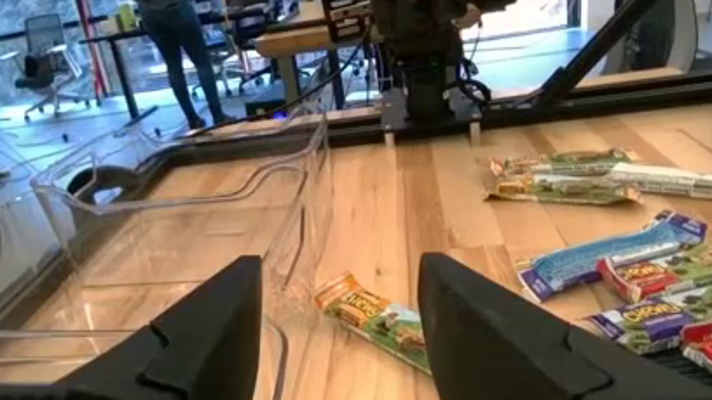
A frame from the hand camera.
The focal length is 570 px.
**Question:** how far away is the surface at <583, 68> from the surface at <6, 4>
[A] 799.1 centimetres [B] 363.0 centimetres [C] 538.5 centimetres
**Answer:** C

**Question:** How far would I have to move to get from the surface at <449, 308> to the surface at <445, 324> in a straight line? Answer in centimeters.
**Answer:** 0.3 centimetres

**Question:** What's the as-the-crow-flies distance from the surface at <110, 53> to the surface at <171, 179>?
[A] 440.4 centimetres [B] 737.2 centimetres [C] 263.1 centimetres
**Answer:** A

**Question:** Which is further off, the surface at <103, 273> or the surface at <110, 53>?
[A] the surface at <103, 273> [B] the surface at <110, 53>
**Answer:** B

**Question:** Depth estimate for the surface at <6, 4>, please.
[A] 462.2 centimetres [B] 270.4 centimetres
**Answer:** A

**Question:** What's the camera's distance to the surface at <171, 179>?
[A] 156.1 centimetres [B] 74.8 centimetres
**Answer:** B

